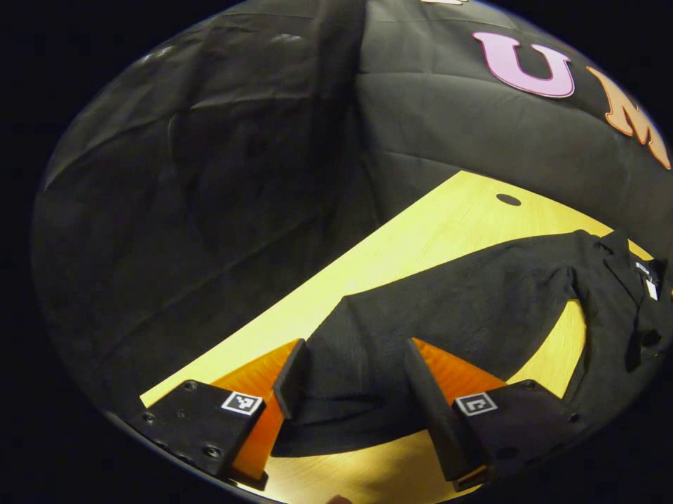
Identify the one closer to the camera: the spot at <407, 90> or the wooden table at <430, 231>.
Of the spot at <407, 90> and the wooden table at <430, 231>, the shallower in depth is the wooden table at <430, 231>.
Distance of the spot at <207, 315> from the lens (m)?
Seen from the camera, the spot at <207, 315> lies at a depth of 0.402 m.
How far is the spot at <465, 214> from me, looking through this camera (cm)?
Seen from the camera, the spot at <465, 214> lies at a depth of 23.8 cm.
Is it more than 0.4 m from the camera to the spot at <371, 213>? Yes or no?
Yes
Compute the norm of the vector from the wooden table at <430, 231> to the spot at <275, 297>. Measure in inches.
Straight-line distance, the wooden table at <430, 231> to the spot at <275, 297>: 17.9 in.
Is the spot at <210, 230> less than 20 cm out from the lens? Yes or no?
No
